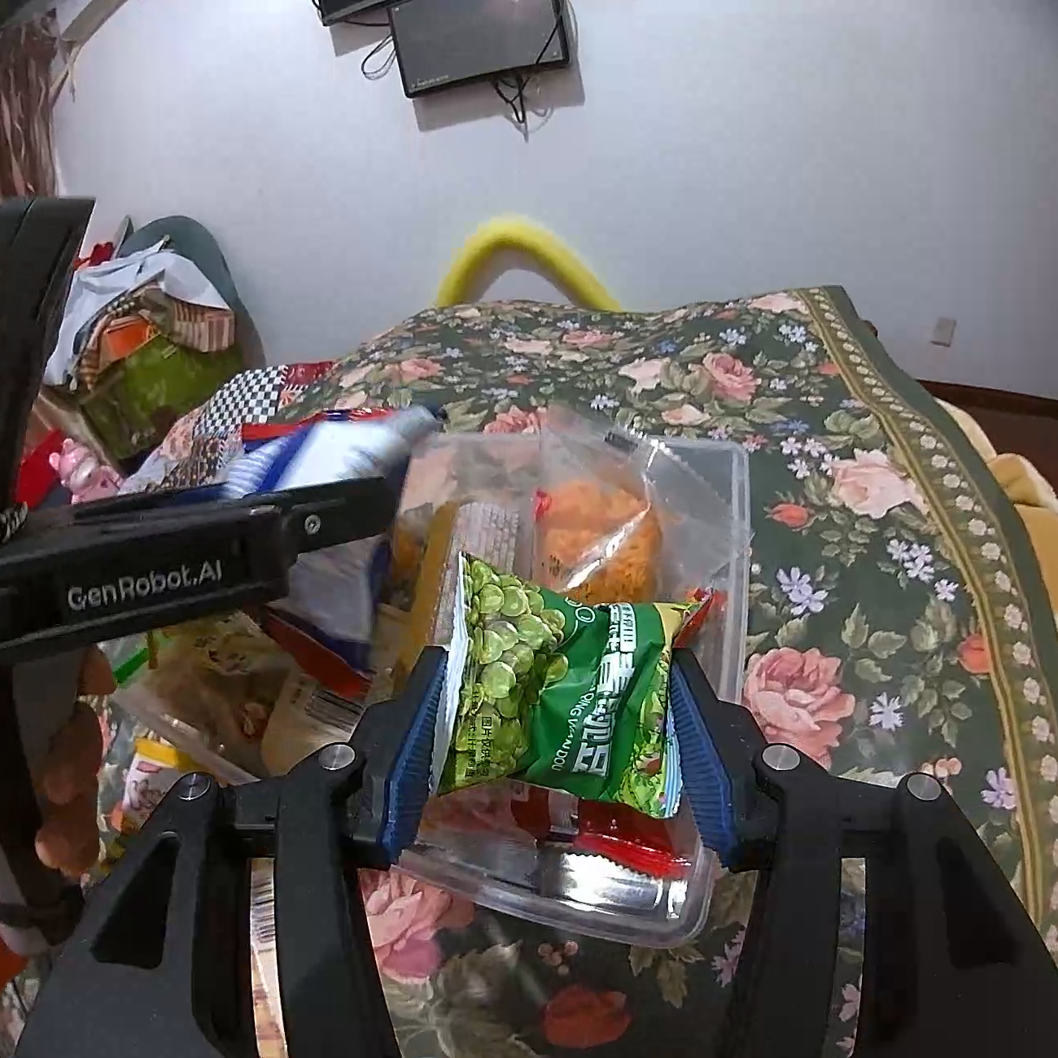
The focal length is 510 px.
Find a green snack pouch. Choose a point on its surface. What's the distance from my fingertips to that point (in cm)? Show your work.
Where the fingertips would meet: pixel (558, 679), depth ≈ 12.9 cm
Green snack pouch: pixel (557, 688), depth ≈ 10.6 cm
Forward = object depth - fingertip depth = 10.6 - 12.9 = -2.3 cm
Right of the fingertips ≈ 0.0 cm
Down from the fingertips ≈ -0.4 cm
Total distance = sqrt(forward^2 + right^2 + down^2) = sqrt((-2.3)^2 + 0.0^2 + (-0.4)^2) = 2.3 cm
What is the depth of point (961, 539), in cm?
18.8
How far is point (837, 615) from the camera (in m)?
0.19
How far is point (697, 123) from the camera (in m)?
0.83
